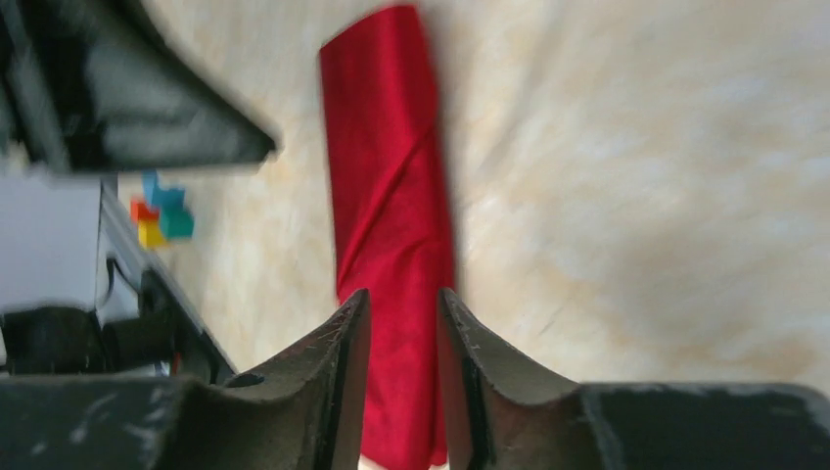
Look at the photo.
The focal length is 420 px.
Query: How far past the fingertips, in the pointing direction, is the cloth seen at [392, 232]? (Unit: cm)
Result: around 7 centimetres
